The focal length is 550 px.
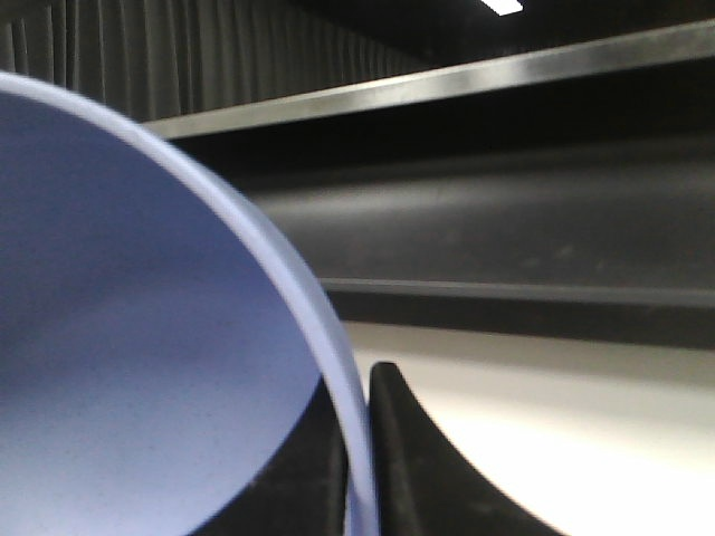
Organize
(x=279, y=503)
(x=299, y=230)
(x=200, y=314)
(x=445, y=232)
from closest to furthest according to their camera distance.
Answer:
1. (x=279, y=503)
2. (x=200, y=314)
3. (x=445, y=232)
4. (x=299, y=230)

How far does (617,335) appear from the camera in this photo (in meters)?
0.26

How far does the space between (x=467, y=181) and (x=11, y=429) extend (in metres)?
0.26

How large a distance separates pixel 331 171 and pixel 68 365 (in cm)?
25.5

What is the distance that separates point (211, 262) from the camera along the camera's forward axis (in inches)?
5.43

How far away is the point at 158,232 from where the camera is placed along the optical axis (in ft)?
0.45

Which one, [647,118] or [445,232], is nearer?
[647,118]

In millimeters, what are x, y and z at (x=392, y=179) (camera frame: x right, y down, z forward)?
(21, -51, 363)

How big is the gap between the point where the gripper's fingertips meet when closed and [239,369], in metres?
0.04

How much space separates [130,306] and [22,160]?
47mm

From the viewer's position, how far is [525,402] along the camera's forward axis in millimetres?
341

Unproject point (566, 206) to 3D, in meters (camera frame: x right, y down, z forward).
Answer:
(0.114, -0.028, 0.305)

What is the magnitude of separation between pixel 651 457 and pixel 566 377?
5.9cm

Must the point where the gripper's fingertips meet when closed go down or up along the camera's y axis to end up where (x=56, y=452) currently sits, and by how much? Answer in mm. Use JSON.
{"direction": "down", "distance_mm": 22}

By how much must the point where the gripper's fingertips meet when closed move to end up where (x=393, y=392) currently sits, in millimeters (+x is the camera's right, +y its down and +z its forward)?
(5, -7, -19)

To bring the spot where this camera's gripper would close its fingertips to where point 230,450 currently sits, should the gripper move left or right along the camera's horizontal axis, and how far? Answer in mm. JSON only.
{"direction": "left", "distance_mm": 36}

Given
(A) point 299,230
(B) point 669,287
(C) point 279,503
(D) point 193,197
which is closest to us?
(C) point 279,503

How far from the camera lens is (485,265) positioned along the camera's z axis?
0.32 meters

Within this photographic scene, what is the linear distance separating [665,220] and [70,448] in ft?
0.90

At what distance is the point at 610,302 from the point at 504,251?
66mm

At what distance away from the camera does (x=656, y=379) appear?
1.007 ft

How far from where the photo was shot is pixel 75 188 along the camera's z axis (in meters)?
0.13

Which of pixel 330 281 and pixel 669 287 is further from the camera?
pixel 330 281

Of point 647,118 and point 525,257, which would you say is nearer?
point 647,118

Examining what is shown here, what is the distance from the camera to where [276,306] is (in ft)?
0.45

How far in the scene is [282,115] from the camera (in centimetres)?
33.6

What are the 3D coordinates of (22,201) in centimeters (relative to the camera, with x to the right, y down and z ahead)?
(-8.1, -1.3, 13.2)
